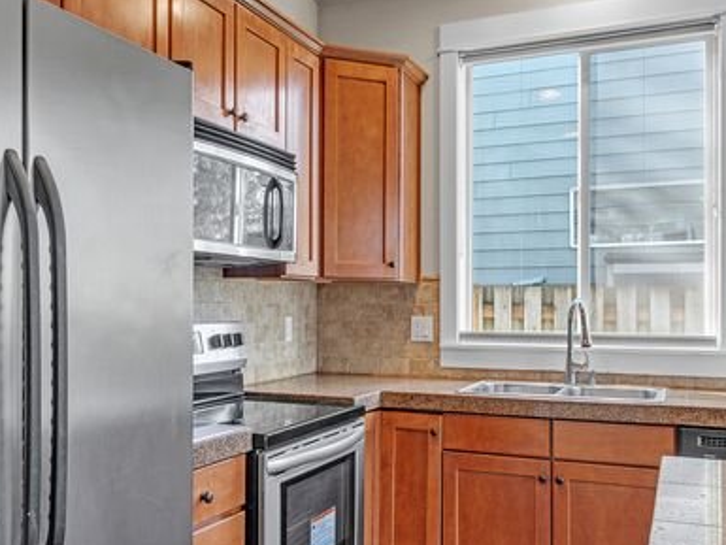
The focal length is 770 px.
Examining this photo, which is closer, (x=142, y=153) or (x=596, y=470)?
(x=142, y=153)

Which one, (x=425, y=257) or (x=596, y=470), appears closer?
(x=596, y=470)

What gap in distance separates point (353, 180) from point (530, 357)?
105 centimetres

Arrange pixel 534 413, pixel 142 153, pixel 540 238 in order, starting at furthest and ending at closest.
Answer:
pixel 540 238 → pixel 534 413 → pixel 142 153

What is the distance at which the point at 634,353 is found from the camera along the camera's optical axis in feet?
10.1

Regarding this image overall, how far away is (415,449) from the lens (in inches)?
110

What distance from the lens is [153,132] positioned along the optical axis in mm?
1553

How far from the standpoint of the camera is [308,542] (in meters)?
2.21

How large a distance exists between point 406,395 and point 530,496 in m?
0.57

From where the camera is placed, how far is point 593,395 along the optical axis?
3.00m

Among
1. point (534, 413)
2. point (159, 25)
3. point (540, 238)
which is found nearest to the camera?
point (159, 25)

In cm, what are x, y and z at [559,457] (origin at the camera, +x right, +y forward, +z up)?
(67, 258, -63)

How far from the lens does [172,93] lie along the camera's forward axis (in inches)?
63.8

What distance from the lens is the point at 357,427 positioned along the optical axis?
2.52 metres

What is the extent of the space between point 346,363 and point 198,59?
5.44 ft

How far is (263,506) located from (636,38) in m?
2.41

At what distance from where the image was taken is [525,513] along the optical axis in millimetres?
2629

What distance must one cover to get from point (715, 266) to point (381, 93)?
1513 mm

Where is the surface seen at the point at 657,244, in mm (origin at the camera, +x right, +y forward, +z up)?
(1211, 3156, 114)

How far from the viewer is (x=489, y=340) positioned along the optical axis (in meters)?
3.38

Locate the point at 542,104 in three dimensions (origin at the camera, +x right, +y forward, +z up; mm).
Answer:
(779, 3388, 724)

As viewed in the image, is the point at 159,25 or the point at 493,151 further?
the point at 493,151

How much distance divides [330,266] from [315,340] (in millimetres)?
623
